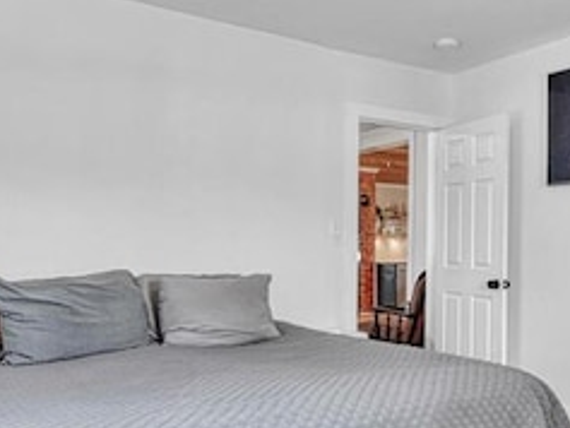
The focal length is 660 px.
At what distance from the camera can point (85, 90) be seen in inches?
138

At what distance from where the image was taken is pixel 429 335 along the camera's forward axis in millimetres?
4643

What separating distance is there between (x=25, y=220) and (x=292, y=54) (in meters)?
1.83

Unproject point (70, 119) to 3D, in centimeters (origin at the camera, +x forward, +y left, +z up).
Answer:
(345, 104, 45)

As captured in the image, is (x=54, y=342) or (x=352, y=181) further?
(x=352, y=181)

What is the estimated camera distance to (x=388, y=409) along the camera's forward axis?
6.10 feet

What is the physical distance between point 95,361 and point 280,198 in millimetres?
1770

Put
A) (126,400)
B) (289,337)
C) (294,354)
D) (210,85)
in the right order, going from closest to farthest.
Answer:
1. (126,400)
2. (294,354)
3. (289,337)
4. (210,85)

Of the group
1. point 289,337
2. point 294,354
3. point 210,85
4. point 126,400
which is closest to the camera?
point 126,400

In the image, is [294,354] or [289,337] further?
[289,337]

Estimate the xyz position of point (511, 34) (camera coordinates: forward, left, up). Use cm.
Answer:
(394, -137, 107)

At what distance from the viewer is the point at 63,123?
343 cm

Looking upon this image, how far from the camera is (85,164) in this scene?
3.47 m

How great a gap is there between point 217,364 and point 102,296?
0.72 metres

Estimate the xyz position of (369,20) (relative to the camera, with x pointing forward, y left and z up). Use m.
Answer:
(3.75, -0.49, 1.07)

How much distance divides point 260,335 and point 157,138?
4.22 feet

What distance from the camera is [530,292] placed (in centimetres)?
411

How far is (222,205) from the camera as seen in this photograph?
12.6 feet

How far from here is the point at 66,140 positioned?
11.3 ft

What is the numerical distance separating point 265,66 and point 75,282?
1.80 metres

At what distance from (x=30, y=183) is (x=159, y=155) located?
0.67m

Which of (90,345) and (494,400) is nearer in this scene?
(494,400)

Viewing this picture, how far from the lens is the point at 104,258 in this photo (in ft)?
11.4
